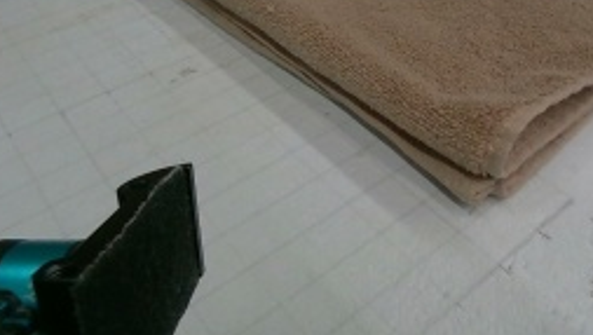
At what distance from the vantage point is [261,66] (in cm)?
27.5

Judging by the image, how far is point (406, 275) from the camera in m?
0.179

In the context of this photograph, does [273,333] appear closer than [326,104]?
Yes

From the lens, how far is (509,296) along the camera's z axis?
0.169 metres

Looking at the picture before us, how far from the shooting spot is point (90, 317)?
67 millimetres

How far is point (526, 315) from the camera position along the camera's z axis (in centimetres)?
16.3

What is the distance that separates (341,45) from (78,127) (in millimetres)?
129

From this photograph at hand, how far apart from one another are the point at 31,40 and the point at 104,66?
0.058m

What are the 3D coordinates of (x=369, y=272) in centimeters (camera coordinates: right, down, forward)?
(2.6, 3.8, 18.1)

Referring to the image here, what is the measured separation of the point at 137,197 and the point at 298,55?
0.572ft

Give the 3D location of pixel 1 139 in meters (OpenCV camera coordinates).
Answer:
(-0.135, -0.013, 0.250)

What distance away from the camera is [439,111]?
0.632 ft

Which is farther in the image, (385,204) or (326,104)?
(326,104)

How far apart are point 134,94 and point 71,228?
0.274 ft

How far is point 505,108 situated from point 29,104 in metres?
0.226

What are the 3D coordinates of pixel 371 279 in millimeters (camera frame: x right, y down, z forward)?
(27, 40, 178)

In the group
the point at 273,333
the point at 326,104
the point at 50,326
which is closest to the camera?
the point at 50,326

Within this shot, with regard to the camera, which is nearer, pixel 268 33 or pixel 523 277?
pixel 523 277

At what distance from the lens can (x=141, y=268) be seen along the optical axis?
0.081 meters

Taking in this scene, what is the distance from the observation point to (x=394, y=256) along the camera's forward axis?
18.4 centimetres

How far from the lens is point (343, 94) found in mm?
238

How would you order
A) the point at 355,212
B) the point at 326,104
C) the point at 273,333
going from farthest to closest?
the point at 326,104 → the point at 355,212 → the point at 273,333

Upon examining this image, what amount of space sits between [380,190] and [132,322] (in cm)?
14.3
